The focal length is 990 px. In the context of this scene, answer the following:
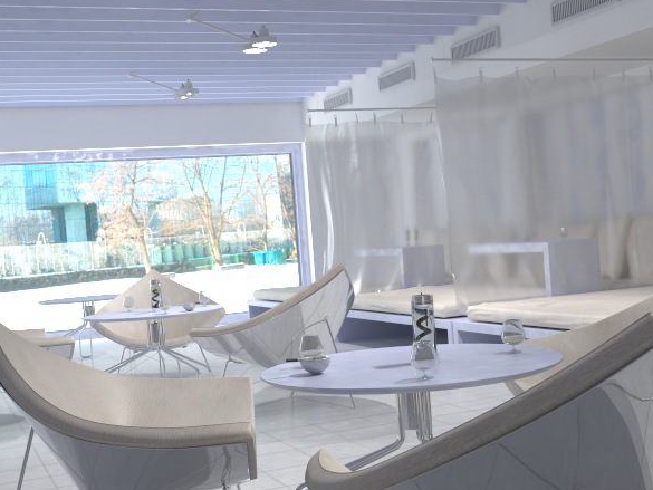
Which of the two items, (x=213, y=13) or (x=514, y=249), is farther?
(x=213, y=13)

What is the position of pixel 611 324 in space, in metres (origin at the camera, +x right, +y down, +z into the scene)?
(1.03, 0.29, 3.57)

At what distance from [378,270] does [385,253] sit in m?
0.16

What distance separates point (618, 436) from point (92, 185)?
1132cm

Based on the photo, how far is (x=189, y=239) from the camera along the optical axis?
41.4ft

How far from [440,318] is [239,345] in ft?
6.21

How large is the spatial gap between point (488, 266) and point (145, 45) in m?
3.32

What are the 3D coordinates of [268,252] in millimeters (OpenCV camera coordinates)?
(-762, 104, 13016)

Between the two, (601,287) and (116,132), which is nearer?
(601,287)

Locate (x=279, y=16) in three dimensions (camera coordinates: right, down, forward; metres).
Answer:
(-0.34, -1.64, 7.13)

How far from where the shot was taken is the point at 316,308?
510 cm

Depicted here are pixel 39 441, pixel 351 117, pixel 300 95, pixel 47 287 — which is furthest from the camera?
pixel 47 287

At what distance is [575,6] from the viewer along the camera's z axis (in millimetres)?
6530

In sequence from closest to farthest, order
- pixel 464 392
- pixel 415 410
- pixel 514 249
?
pixel 415 410 → pixel 464 392 → pixel 514 249

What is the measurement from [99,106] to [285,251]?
3.56 m

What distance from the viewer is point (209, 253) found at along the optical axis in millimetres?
12723

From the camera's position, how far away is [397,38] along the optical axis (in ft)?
27.1

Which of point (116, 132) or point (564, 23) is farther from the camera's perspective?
point (116, 132)

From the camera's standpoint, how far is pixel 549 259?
661 cm

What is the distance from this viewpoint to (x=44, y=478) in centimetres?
404

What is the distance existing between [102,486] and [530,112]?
4771 millimetres

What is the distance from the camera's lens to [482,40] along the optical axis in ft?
25.0

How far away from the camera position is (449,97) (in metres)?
6.33
